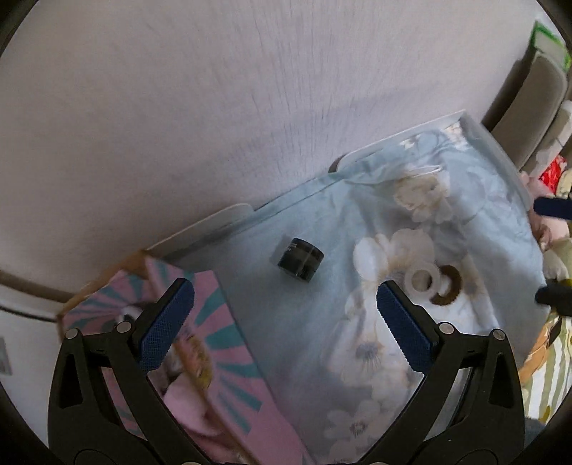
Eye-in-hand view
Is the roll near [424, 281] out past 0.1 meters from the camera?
yes

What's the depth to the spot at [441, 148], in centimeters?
~26 centimeters

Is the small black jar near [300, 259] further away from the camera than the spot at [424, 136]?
no

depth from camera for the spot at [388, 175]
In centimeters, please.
~26 centimeters

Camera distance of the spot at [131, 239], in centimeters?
~18 centimeters

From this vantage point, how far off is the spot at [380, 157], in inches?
~10 inches

